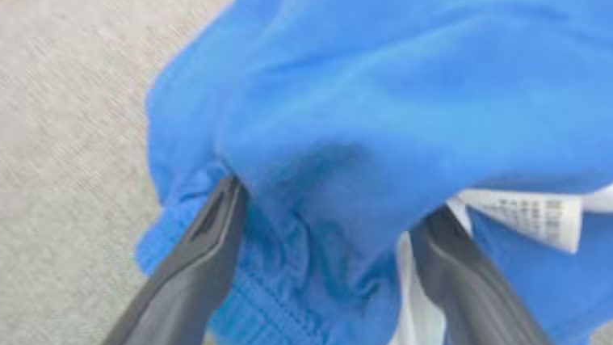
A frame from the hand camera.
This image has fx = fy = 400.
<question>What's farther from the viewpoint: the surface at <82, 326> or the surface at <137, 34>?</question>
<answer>The surface at <137, 34>.</answer>
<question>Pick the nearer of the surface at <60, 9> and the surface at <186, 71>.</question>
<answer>The surface at <186, 71>.</answer>
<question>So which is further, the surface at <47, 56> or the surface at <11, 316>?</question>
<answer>The surface at <47, 56>.</answer>
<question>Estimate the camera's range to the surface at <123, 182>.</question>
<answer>143 millimetres.</answer>
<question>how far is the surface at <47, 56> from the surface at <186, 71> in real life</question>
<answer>83 millimetres.</answer>
